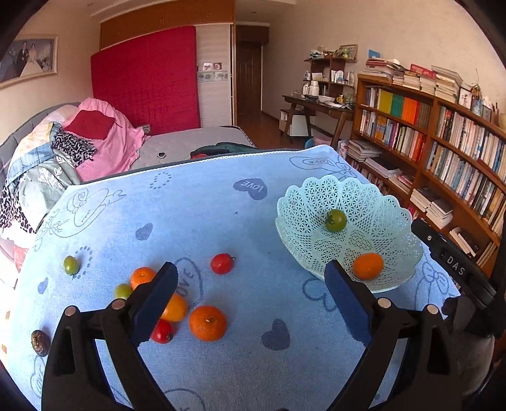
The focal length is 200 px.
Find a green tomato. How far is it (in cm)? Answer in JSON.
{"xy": [336, 220], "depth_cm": 27.0}
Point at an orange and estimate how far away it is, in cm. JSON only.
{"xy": [367, 266], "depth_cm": 19.9}
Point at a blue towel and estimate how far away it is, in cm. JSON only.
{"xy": [221, 205], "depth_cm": 33.9}
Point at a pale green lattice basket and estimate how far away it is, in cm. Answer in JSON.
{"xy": [389, 218], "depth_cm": 25.8}
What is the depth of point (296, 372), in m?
0.141
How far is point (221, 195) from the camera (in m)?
0.364
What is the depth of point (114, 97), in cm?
209.1
